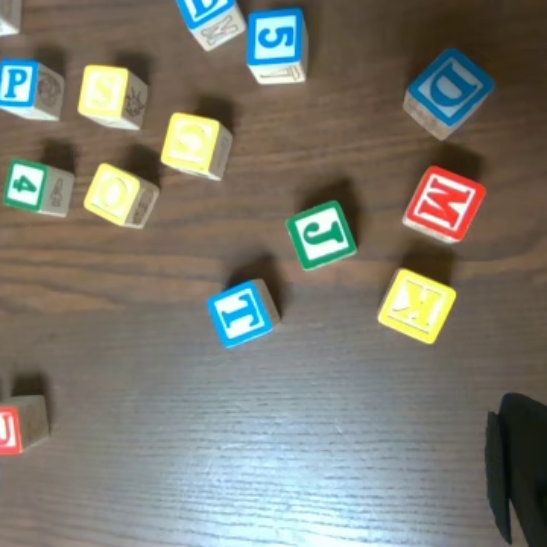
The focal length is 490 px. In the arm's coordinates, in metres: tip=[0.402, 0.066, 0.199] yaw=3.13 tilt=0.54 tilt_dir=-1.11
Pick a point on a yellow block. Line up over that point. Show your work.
Yellow block: pixel (420, 298)
Where the gripper would land: (320, 344)
Offset right in the image ~ 0.053 m
Offset up in the image ~ 0.029 m
Image right, in the arm's axes = (cos(yaw), sin(yaw)) = (cos(3.13), sin(3.13)) = (-1.000, 0.012)
Image up, in the arm's axes = (-sin(yaw), cos(yaw)) = (-0.012, -1.000)
Move = offset right * image right + offset up * image up = 0.053 * (-1.000, 0.012) + 0.029 * (-0.012, -1.000) = (-0.053, -0.028) m
Goal = tip + move = (0.402, 0.066) + (-0.053, -0.028) = (0.349, 0.038) m
Distance to move = sqrt((-0.053)**2 + (-0.028)**2) = 0.060 m
Lined up before moving (within 0.02 m)? 0.060 >= 0.02, so no
